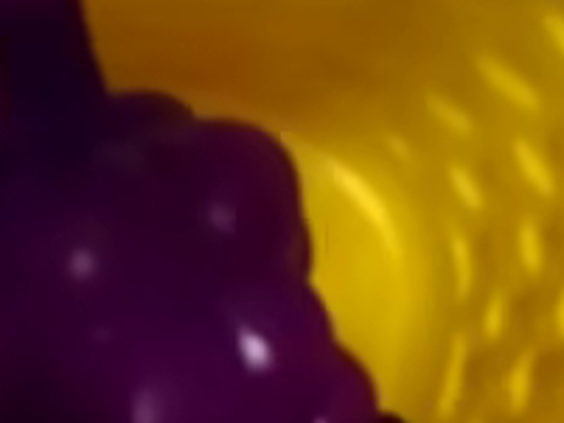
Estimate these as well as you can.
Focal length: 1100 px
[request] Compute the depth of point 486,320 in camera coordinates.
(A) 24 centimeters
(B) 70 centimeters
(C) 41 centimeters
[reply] (A)
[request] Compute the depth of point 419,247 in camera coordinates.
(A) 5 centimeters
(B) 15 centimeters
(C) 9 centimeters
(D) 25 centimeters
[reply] (D)
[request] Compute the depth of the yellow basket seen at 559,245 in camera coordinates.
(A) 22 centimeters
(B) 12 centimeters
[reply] (A)
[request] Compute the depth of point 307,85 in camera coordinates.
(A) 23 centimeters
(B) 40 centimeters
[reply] (A)
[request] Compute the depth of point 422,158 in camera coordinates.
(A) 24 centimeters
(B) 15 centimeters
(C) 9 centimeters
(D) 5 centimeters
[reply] (A)
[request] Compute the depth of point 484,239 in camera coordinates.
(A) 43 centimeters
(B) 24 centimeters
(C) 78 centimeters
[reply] (B)
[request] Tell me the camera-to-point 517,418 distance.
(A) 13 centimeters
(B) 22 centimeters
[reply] (B)
